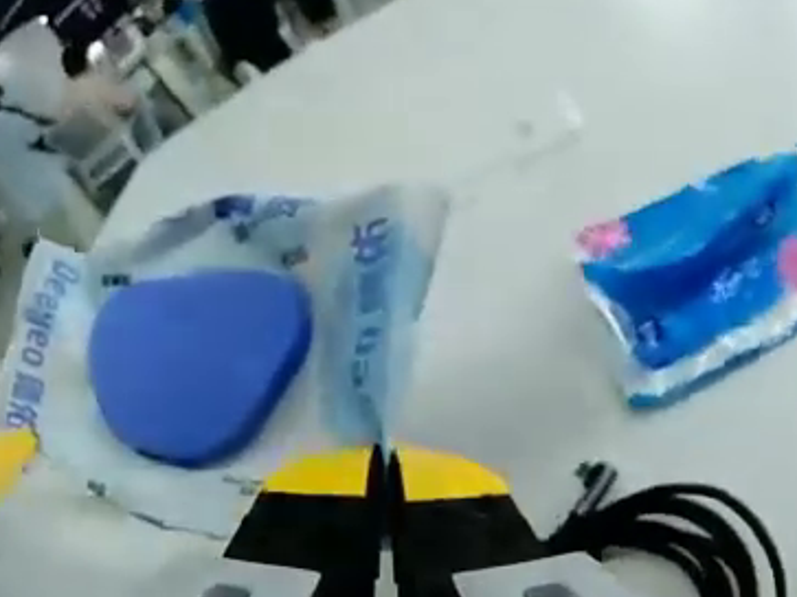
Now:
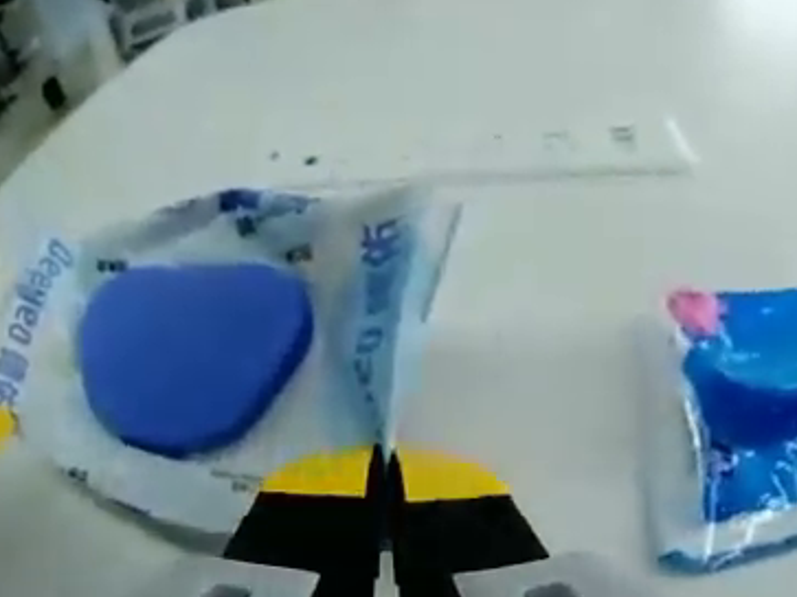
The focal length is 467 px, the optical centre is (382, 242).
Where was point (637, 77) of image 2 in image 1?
[529, 75]
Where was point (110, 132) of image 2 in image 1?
hidden
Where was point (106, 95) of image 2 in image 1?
[107, 243]
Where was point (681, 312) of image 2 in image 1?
[591, 241]
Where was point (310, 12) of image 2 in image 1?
[254, 112]
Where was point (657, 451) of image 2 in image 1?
[607, 338]
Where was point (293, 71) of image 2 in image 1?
[263, 172]
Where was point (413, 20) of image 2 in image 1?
[342, 92]
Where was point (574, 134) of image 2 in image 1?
[491, 145]
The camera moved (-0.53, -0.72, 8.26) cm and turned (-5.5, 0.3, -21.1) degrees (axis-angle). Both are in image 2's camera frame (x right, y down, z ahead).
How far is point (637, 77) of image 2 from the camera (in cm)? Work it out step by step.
In image 1: (529, 75)
Lens distortion: too large to triangulate
Depth by eye ~ 29.5 cm
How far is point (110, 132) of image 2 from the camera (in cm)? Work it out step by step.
In image 1: hidden, so can't triangulate
Depth by eye ~ 45.9 cm
